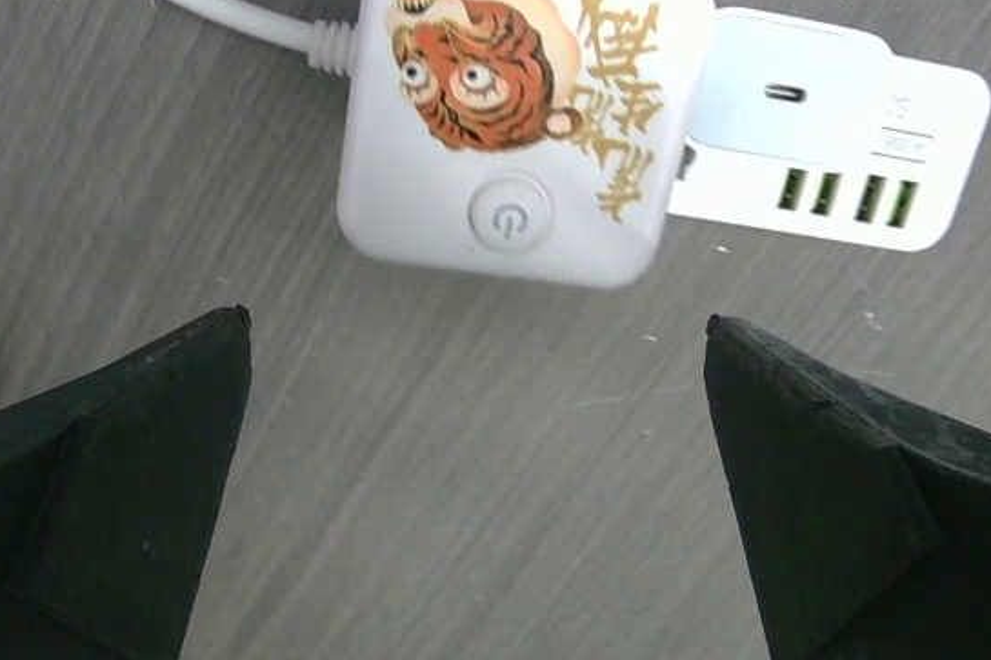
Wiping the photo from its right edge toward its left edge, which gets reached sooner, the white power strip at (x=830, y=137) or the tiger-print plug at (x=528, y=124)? The white power strip.
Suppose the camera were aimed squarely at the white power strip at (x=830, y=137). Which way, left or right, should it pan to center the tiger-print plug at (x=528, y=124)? Left.
